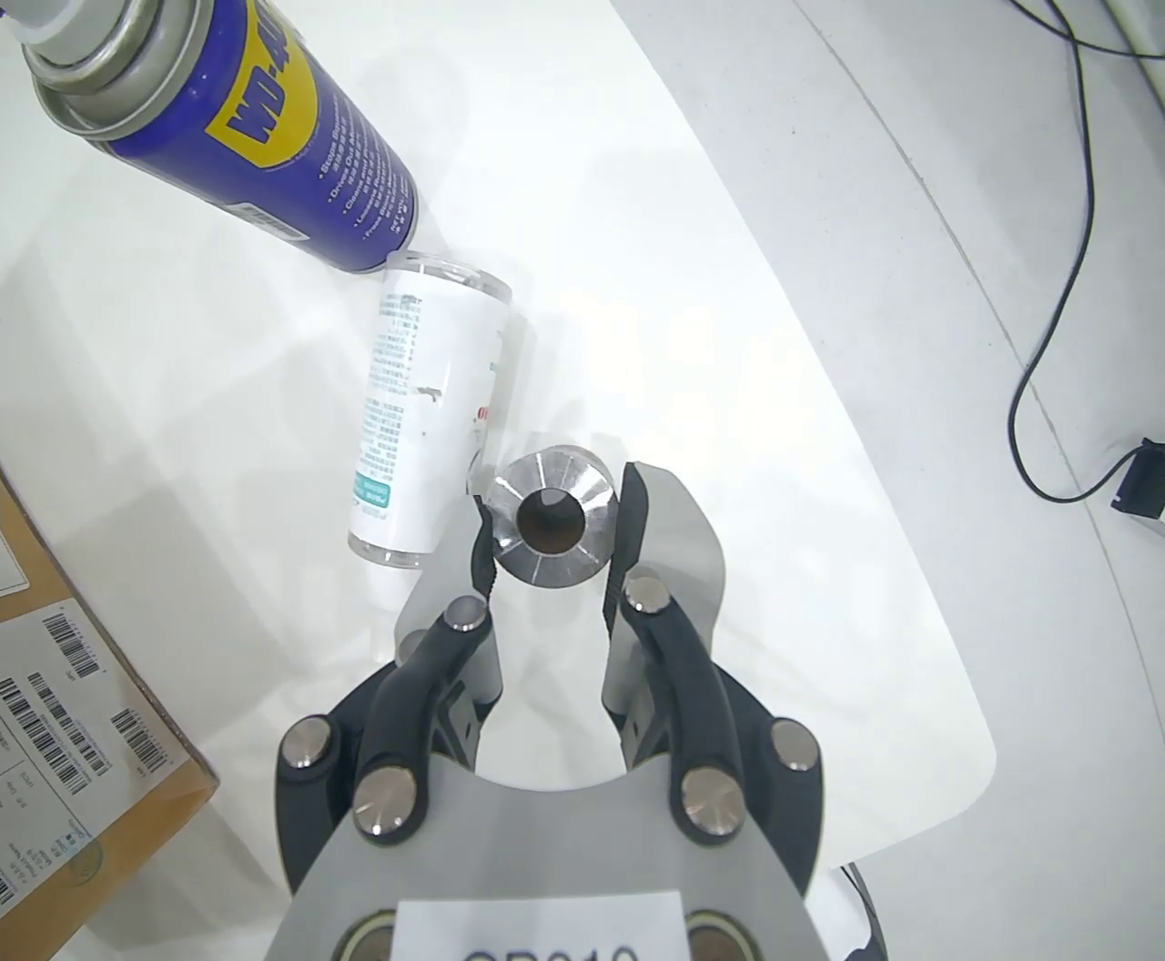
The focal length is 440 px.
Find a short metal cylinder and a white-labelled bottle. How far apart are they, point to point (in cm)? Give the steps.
Short metal cylinder: pixel (544, 498), depth ≈ 11.5 cm
White-labelled bottle: pixel (425, 400), depth ≈ 12.4 cm
Gap across the image ≈ 4.3 cm
Depth gap = 12.4 − 11.5 = 0.9 cm
Total distance = √(gap across the image² + depth gap²) = √(4.3² + 0.9²) = 4.4 cm
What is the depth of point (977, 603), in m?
0.696
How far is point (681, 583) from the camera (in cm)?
8.8
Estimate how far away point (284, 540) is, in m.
0.182
